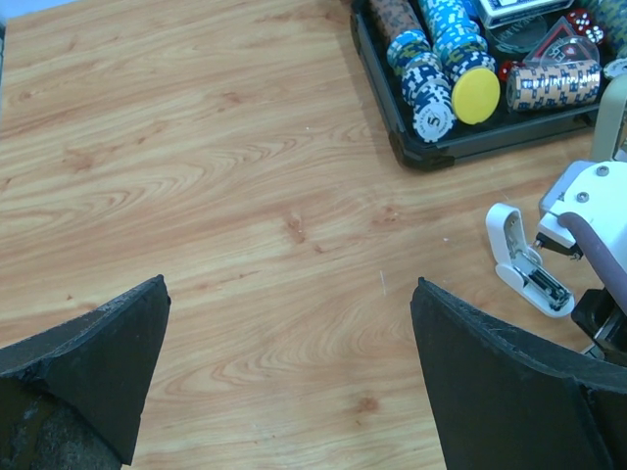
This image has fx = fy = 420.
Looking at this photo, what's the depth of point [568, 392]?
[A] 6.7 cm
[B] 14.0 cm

[A] 6.7 cm

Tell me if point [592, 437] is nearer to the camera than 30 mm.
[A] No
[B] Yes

[A] No

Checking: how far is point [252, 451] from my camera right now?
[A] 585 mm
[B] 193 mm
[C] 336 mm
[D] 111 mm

[C] 336 mm

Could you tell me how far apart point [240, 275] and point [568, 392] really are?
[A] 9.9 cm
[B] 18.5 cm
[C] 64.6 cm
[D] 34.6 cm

[D] 34.6 cm

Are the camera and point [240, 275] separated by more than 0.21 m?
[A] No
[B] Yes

[B] Yes

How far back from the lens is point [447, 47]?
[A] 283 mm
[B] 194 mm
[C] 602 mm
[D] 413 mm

[D] 413 mm

